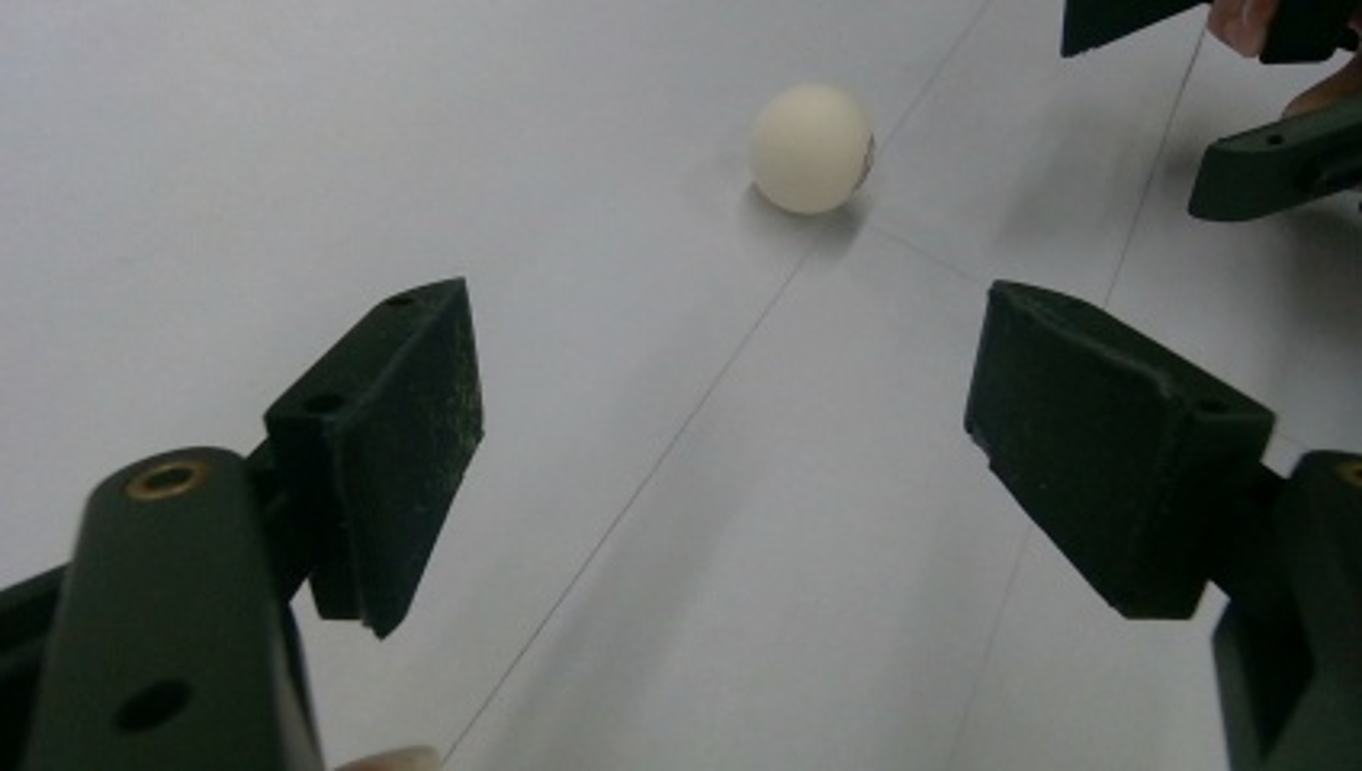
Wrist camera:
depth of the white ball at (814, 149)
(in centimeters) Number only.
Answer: 20.9
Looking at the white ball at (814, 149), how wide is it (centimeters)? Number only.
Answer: 3.8
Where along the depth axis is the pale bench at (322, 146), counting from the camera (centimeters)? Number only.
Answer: 23.3
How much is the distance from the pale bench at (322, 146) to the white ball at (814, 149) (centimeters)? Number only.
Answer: 16.2
